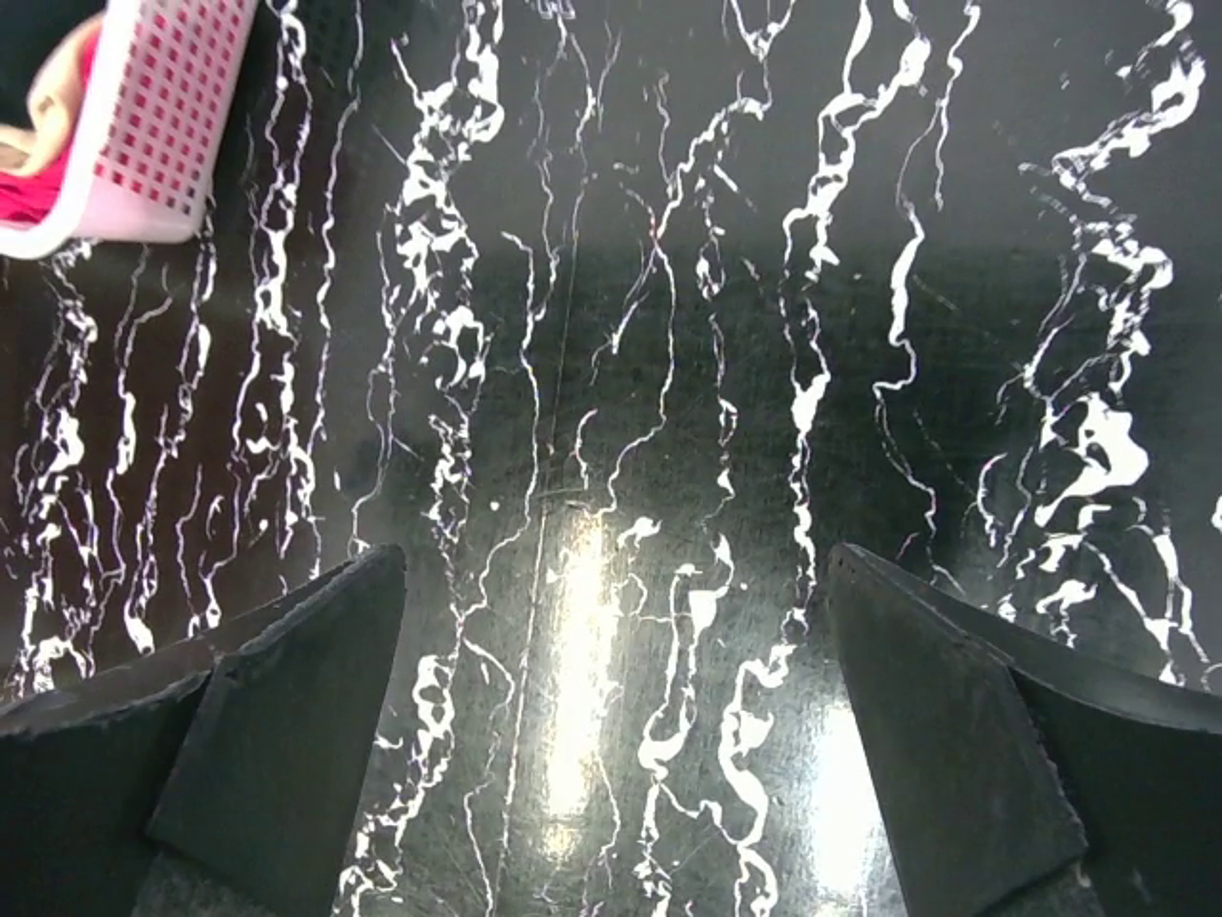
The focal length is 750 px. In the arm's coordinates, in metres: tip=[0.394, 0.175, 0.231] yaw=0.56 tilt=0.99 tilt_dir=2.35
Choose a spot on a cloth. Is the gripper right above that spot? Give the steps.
Cloth: pixel (31, 195)
Where the gripper would land: (762, 543)
Offset right in the picture ≈ -0.379 m
Offset up in the picture ≈ 0.192 m
Picture right, in the arm's axes = (cos(yaw), sin(yaw)) = (cos(0.56), sin(0.56)) = (0.847, 0.531)
Picture up, in the arm's axes = (-sin(yaw), cos(yaw)) = (-0.531, 0.847)
Move = offset right · picture right + offset up · picture up = -0.379 · (0.847, 0.531) + 0.192 · (-0.531, 0.847) = (-0.423, -0.039) m
New position = tip + move = (0.394, 0.175) + (-0.423, -0.039) = (-0.029, 0.136) m
Distance to move = √((-0.423)² + (-0.039)²) = 0.425 m
Lined up (within 0.02 m)? 0.425 ≥ 0.02, so no
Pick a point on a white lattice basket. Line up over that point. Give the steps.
White lattice basket: pixel (138, 180)
Where the gripper would land: (762, 543)
Offset right in the picture ≈ -0.319 m
Offset up in the picture ≈ 0.198 m
Picture right, in the arm's axes = (cos(yaw), sin(yaw)) = (cos(0.56), sin(0.56)) = (0.847, 0.531)
Picture up, in the arm's axes = (-sin(yaw), cos(yaw)) = (-0.531, 0.847)
Move = offset right · picture right + offset up · picture up = -0.319 · (0.847, 0.531) + 0.198 · (-0.531, 0.847) = (-0.375, -0.002) m
New position = tip + move = (0.394, 0.175) + (-0.375, -0.002) = (0.019, 0.173) m
Distance to move = √((-0.375)² + (-0.002)²) = 0.375 m
Lined up to begin with (within 0.02 m)? 0.375 ≥ 0.02, so no
